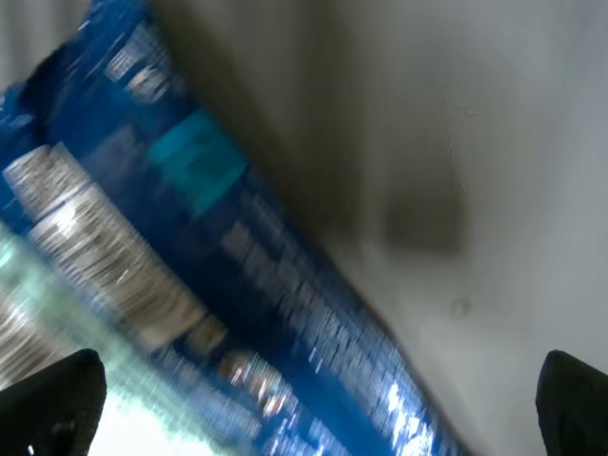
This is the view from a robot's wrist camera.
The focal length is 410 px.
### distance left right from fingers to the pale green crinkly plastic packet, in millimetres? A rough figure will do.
Left: 78 millimetres

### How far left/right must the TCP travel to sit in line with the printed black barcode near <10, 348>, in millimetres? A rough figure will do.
Left: 79 millimetres

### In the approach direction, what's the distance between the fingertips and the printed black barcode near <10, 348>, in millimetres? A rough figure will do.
11 millimetres

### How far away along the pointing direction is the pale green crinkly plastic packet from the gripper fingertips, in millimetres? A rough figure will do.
15 millimetres

